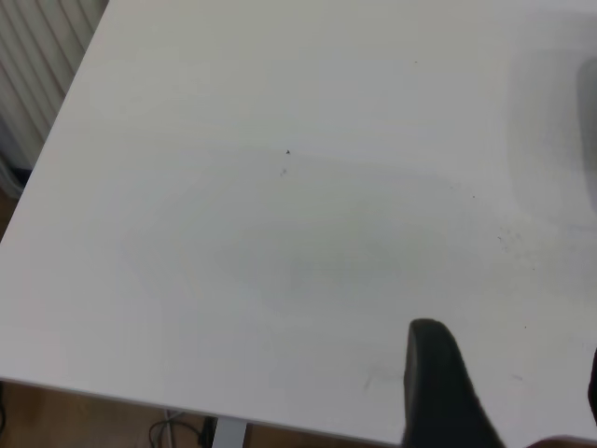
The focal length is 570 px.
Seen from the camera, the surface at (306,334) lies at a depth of 43 centimetres.
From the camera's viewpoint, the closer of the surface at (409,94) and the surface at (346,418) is the surface at (346,418).
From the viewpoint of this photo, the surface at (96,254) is 46 centimetres away.
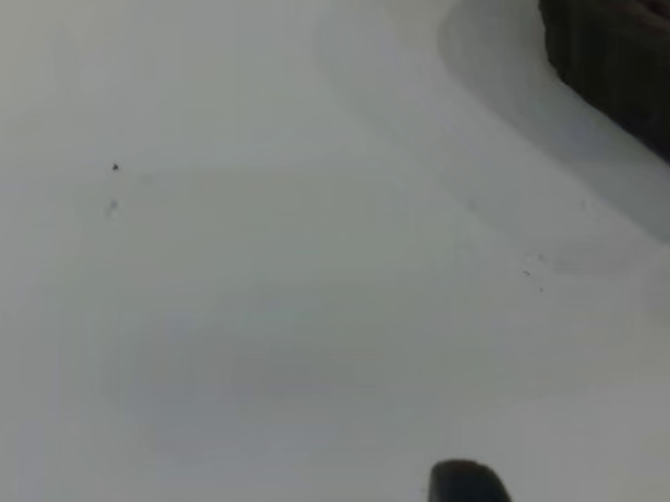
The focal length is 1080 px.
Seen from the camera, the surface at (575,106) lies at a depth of 53 centimetres.
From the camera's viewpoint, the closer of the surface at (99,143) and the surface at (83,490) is the surface at (83,490).
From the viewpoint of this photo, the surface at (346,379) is 46 centimetres away.
